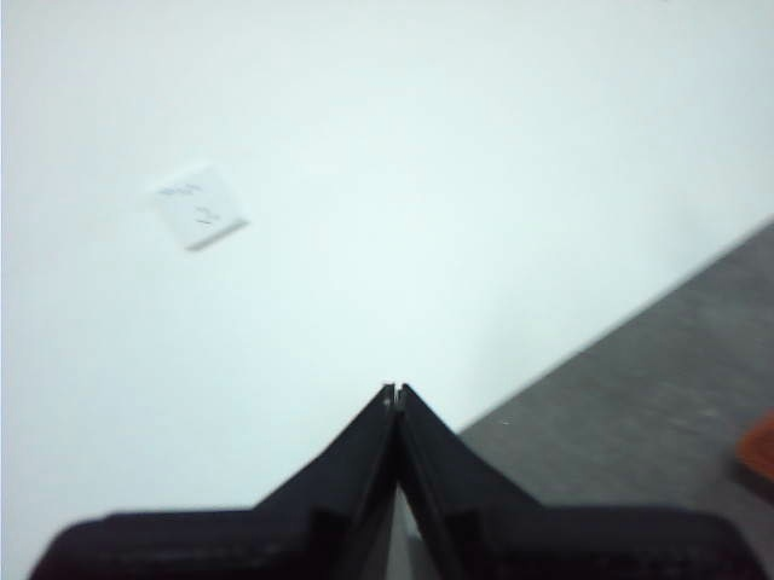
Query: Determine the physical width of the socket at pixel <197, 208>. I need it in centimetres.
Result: Approx. 9.5 cm.
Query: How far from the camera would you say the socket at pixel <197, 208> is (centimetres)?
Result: Approx. 73.4 cm.
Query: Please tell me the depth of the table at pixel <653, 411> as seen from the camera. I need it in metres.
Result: Approx. 0.754 m.
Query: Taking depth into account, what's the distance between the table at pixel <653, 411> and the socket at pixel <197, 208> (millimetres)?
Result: Approx. 675 mm.
